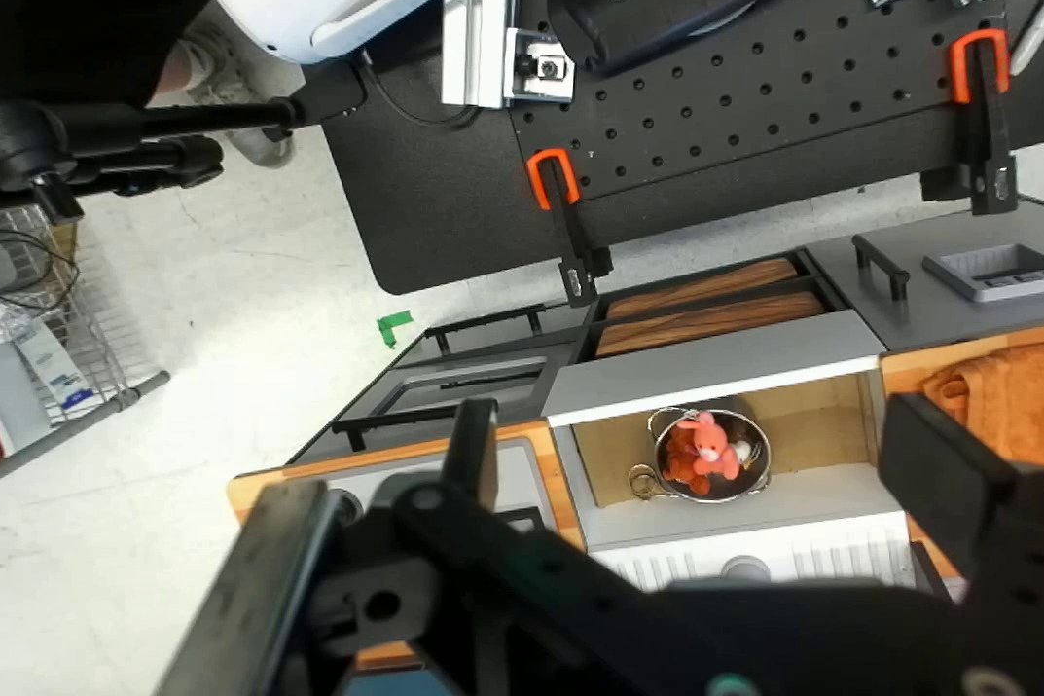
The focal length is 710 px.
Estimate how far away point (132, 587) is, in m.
1.703
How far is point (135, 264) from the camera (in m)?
1.391
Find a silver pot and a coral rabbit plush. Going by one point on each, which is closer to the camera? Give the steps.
Silver pot: at (651, 485), depth ≈ 84.2 cm
Coral rabbit plush: at (716, 454), depth ≈ 75.7 cm
Depths: 75.7 < 84.2
Closer to the camera: coral rabbit plush
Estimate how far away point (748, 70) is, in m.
0.450
